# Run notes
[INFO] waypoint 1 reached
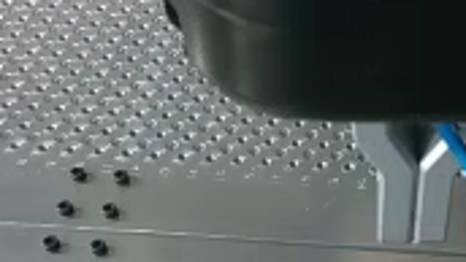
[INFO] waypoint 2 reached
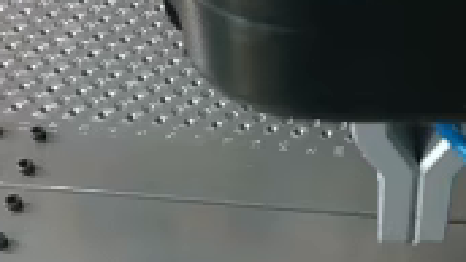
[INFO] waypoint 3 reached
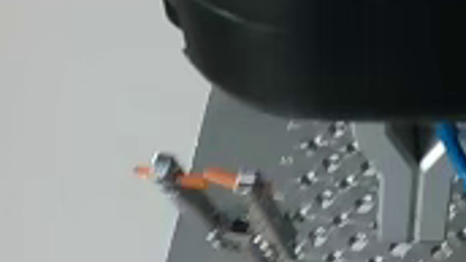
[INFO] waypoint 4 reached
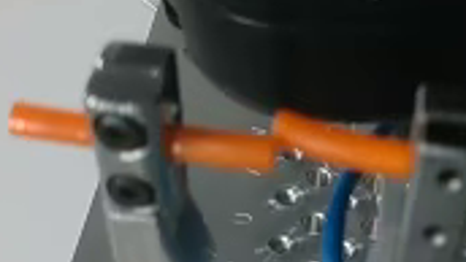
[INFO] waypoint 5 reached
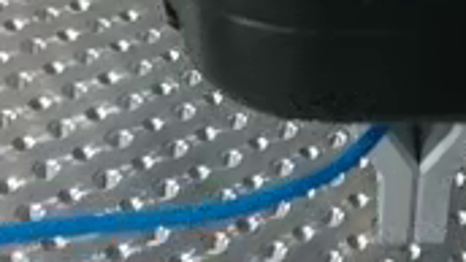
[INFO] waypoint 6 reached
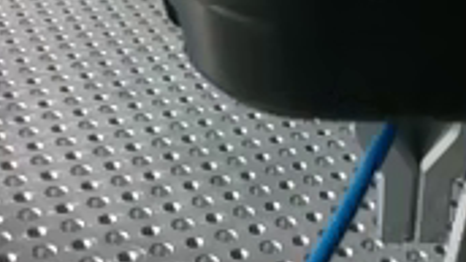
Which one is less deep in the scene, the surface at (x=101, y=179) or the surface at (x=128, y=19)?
The surface at (x=101, y=179)

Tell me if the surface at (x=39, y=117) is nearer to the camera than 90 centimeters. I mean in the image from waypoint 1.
Yes

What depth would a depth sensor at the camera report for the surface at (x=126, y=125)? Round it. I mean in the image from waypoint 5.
31 centimeters

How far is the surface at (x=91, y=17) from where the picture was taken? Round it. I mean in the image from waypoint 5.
35 centimeters

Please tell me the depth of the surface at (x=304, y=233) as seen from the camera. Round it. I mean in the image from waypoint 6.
36 centimeters

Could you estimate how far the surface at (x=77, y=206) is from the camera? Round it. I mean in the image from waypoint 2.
55 centimeters

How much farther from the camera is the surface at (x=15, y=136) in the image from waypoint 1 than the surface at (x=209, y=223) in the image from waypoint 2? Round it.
9 centimeters

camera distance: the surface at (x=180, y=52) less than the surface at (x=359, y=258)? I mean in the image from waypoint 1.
No

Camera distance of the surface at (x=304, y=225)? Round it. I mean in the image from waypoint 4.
27 centimeters

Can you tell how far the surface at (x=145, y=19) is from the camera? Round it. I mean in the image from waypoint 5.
36 centimeters

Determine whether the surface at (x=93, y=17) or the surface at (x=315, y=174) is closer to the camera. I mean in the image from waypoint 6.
The surface at (x=315, y=174)

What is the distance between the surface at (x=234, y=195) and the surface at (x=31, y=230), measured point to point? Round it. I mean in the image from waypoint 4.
6 centimeters

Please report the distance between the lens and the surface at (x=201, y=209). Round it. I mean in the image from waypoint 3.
26 centimeters

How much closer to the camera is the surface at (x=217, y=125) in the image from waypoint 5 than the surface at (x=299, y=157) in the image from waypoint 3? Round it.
9 centimeters

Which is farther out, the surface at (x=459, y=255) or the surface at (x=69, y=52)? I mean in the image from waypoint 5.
The surface at (x=69, y=52)

